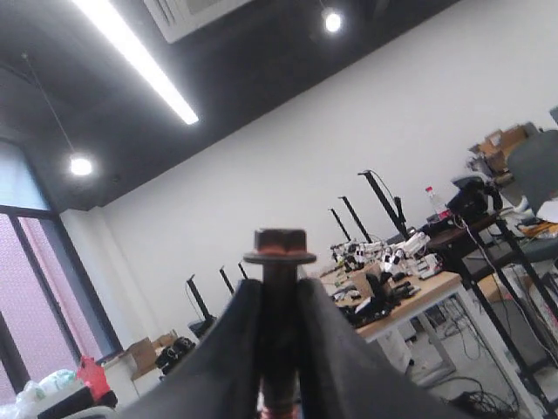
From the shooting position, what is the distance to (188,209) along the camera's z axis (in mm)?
5093

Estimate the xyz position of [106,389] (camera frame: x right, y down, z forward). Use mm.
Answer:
(-1204, 1397, 3015)

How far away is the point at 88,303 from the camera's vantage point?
14.967 feet

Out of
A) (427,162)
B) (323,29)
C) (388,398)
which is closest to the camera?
(388,398)

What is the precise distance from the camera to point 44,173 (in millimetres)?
5041

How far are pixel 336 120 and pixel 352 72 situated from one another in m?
0.583

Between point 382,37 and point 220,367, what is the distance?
5.279 m

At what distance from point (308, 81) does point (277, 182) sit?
1.242 metres

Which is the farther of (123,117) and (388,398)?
(123,117)

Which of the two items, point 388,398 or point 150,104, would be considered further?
point 150,104

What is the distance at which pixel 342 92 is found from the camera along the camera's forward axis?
492.2 centimetres

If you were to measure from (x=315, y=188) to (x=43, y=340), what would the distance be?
2.944 meters

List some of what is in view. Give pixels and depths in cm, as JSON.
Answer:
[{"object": "bolt", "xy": [279, 253], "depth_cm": 10.9}]

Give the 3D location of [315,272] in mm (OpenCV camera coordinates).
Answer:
(392, 907, 4659)

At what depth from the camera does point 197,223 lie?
5040mm

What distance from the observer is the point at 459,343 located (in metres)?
2.988

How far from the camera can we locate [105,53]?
403.4cm

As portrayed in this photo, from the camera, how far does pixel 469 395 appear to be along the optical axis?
1.936m
